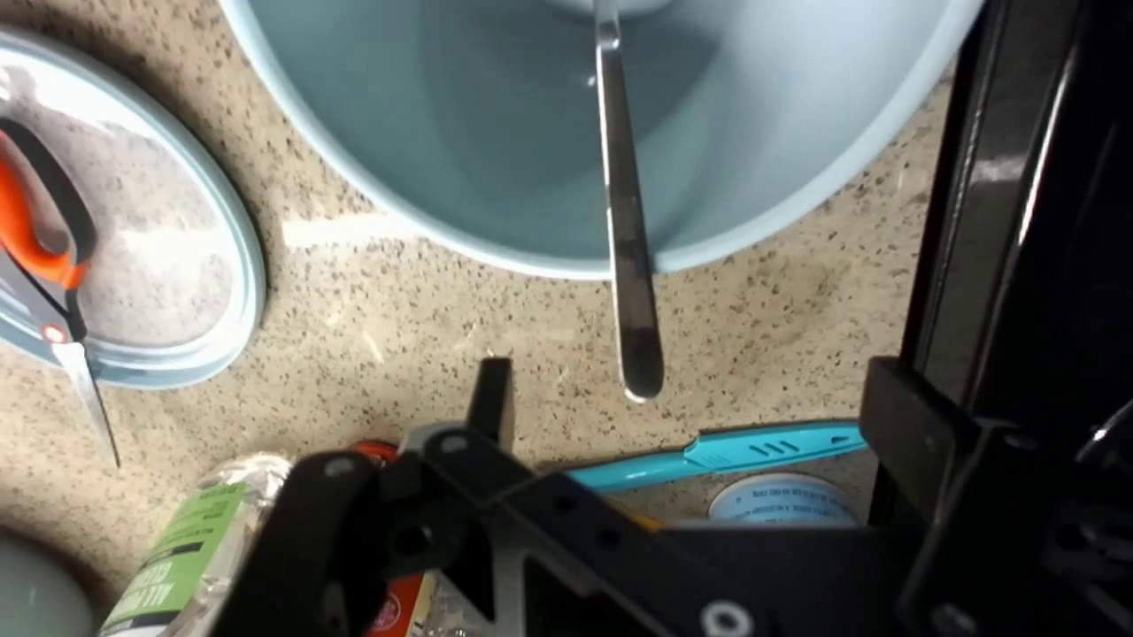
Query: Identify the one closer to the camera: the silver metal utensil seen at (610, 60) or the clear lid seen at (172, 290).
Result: silver metal utensil
